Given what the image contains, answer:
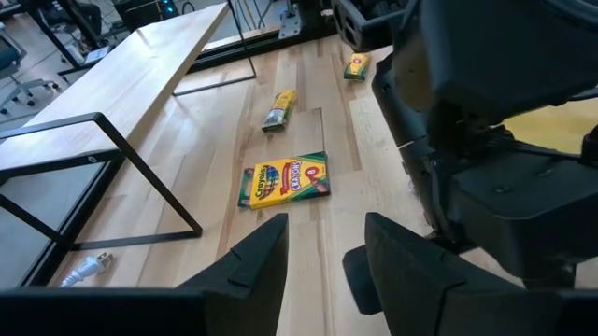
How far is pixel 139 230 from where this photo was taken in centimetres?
40.0

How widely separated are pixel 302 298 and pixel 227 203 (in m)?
0.17

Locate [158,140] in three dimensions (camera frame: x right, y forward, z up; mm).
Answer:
(-265, 559, 56)

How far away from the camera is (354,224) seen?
31.9 cm

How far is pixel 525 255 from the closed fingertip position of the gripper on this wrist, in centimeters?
8.0

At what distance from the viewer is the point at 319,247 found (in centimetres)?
31.0

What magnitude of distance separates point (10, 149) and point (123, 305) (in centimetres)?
40.8

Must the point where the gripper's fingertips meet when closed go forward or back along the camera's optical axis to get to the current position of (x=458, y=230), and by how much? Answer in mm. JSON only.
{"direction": "forward", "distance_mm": 60}

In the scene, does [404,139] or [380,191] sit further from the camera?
[380,191]

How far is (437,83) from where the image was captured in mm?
112

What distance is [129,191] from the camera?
1.528 feet

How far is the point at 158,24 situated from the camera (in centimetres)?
56.7

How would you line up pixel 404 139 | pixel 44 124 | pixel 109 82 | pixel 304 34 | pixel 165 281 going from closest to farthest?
pixel 404 139, pixel 44 124, pixel 165 281, pixel 109 82, pixel 304 34

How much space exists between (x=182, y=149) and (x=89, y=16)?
14.470ft

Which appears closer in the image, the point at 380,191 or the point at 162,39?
the point at 380,191

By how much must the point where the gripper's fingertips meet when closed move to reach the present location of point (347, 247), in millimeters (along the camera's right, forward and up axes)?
(35, 192, -58)

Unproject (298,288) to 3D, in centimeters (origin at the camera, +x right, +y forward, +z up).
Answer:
(-0.3, 28.5, -11.1)

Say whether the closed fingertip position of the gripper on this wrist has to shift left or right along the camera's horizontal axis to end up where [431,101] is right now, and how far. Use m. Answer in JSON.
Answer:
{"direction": "right", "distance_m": 0.050}

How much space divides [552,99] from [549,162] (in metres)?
0.06

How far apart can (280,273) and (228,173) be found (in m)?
0.36

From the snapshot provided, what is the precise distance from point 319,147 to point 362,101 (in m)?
0.12

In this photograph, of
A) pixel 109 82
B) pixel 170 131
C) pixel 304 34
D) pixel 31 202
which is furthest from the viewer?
pixel 304 34

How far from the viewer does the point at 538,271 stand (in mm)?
119

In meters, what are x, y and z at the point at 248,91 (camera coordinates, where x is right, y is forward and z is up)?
(-0.106, 0.602, 0.159)

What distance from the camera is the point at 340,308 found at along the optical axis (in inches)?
10.31

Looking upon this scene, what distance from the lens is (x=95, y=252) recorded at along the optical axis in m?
0.39

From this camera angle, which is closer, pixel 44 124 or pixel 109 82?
pixel 44 124
